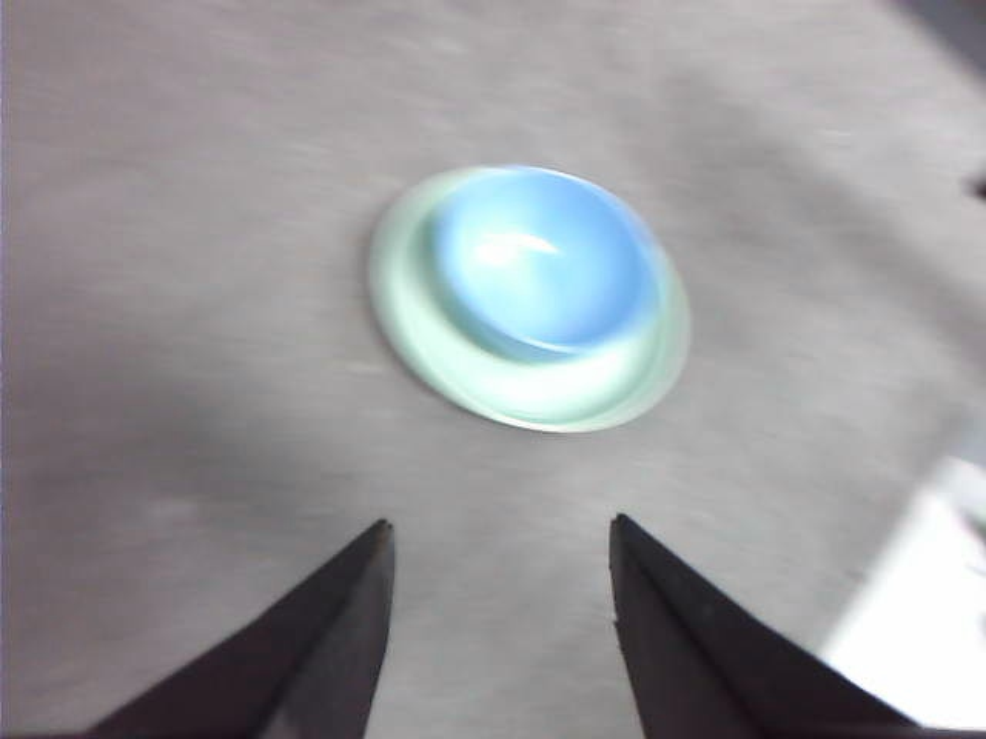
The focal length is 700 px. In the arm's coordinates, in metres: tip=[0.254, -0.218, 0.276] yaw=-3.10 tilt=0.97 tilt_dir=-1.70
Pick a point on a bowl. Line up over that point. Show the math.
Bowl: pixel (539, 254)
Going straight down, the gripper lands at: (377, 728)
Error right in the image ≈ 0.081 m
Error up in the image ≈ 0.293 m
Image right, in the arm's axes = (cos(yaw), sin(yaw)) = (cos(-3.10), sin(-3.10)) = (-0.999, -0.042)
Image up, in the arm's axes = (-sin(yaw), cos(yaw)) = (0.042, -0.999)
Move = error right × image right + error up × image up = 0.081 × (-0.999, -0.042) + 0.293 × (0.042, -0.999) = (-0.069, -0.296) m
Goal = tip + move = (0.254, -0.218) + (-0.069, -0.296) = (0.185, -0.514) m
Distance to move = √((-0.069)² + (-0.296)²) = 0.304 m
Lined up before the move (within 0.02 m)? 0.304 ≥ 0.02, so no
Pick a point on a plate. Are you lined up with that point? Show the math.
Plate: pixel (404, 300)
Going straight down, the gripper lands at: (377, 728)
Error right in the image ≈ -0.008 m (measured parallel to the ground, though from here the point appears right of the landing spot)
Error up in the image ≈ 0.231 m
Image right, in the arm's axes = (cos(yaw), sin(yaw)) = (cos(-3.10), sin(-3.10)) = (-0.999, -0.042)
Image up, in the arm's axes = (-sin(yaw), cos(yaw)) = (0.042, -0.999)
Move = error right × image right + error up × image up = -0.008 × (-0.999, -0.042) + 0.231 × (0.042, -0.999) = (0.018, -0.230) m
Goal = tip + move = (0.254, -0.218) + (0.018, -0.230) = (0.272, -0.448) m
Distance to move = √(0.018² + (-0.230)²) = 0.231 m
Lined up (within 0.02 m)? 0.231 ≥ 0.02, so no
